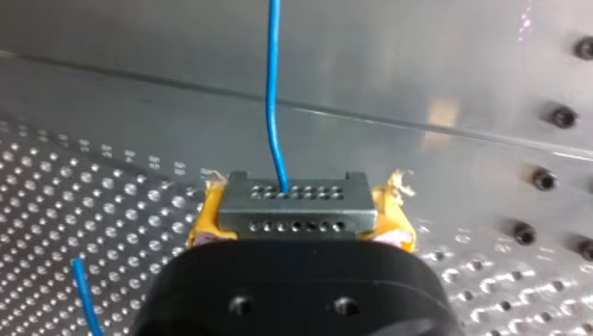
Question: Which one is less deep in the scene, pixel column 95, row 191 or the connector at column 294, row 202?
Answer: The connector at column 294, row 202.

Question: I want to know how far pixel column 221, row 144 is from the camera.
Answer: Around 26 cm.

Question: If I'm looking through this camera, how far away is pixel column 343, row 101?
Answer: Around 23 cm.

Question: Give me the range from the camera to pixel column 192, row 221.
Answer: Around 29 cm.

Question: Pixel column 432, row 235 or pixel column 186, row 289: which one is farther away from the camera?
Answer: Pixel column 432, row 235.

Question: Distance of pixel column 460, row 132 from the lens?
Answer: Around 21 cm.

